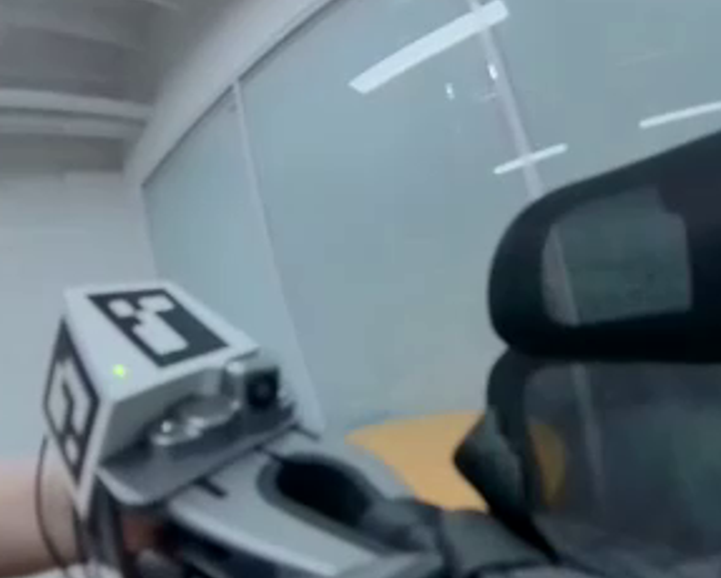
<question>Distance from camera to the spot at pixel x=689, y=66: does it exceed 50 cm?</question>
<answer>Yes.</answer>
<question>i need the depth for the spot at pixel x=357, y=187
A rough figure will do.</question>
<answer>136 cm.</answer>
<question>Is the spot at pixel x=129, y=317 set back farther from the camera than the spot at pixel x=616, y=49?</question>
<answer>No.</answer>
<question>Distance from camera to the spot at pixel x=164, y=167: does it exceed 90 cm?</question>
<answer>Yes.</answer>
